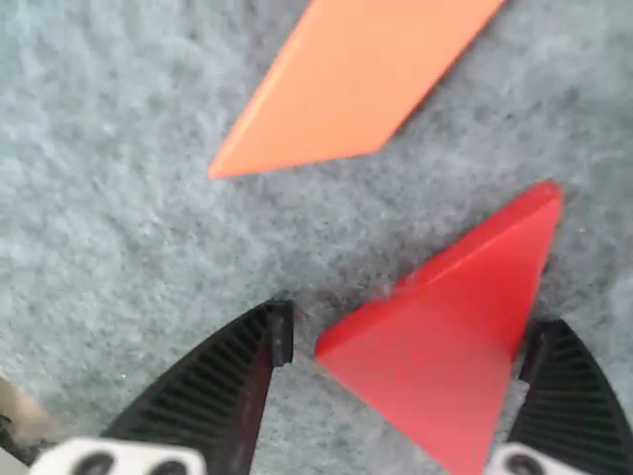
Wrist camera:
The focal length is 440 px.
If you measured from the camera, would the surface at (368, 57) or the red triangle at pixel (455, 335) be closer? The surface at (368, 57), it seems.
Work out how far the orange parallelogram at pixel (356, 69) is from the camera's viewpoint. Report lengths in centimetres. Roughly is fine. Around 8 cm.
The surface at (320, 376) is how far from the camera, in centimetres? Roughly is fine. Its depth is about 13 cm.
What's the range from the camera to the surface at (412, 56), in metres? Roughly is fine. About 0.08 m from the camera.
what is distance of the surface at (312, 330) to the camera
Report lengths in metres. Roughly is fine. Depth: 0.12 m.
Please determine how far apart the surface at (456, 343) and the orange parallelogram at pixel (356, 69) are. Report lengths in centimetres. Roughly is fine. 7 cm or so.
